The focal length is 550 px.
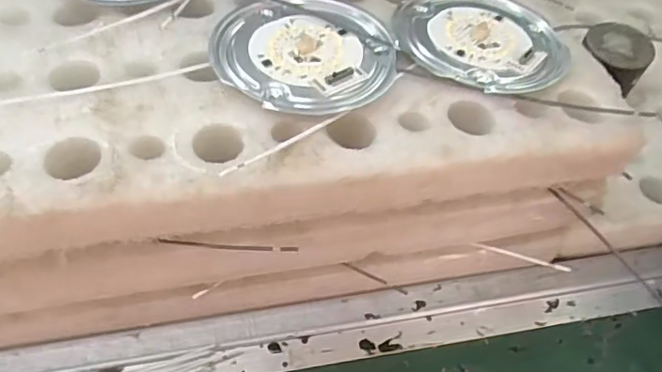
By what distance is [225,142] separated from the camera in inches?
10.84

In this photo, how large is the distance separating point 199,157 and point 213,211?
0.028m

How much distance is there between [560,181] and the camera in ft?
1.076

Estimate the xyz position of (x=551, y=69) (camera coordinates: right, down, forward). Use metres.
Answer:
(0.131, -0.069, 0.336)

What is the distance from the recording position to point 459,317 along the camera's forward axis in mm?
371

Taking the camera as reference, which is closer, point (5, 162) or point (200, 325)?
point (5, 162)

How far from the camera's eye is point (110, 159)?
25.6cm

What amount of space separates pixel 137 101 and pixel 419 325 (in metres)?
0.224

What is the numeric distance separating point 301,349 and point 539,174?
17.7 centimetres

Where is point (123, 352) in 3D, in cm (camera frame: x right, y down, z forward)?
(-12.7, 10.2, 32.9)

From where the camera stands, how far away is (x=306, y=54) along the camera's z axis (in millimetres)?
311

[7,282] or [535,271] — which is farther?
[535,271]

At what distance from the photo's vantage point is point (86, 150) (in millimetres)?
262

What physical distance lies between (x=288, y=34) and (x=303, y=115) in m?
0.063

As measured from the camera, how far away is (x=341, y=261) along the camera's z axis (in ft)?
1.117

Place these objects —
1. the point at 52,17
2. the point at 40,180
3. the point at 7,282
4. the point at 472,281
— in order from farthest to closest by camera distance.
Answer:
the point at 472,281 → the point at 52,17 → the point at 7,282 → the point at 40,180

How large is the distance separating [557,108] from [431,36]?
0.085 m

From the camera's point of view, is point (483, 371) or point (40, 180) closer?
point (40, 180)

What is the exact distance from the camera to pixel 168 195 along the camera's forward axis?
0.252 m

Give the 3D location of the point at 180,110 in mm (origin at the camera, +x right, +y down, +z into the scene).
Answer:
(-78, -39, 283)

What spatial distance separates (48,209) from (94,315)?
10.6 centimetres

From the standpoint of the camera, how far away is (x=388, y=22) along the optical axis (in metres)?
0.344

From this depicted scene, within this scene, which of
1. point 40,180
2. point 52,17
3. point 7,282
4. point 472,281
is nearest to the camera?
point 40,180
